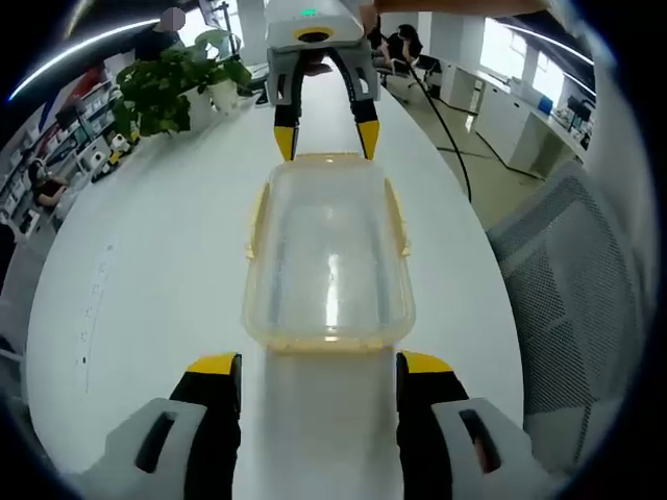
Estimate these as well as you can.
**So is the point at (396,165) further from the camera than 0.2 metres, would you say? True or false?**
true

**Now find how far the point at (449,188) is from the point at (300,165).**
0.220 metres

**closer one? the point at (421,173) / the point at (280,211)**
the point at (280,211)

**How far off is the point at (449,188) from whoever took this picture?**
0.284 metres

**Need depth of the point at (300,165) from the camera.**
0.209 metres

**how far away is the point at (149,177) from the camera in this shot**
0.361 metres

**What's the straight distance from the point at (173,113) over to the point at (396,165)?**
0.496 metres

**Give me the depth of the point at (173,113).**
0.332 metres

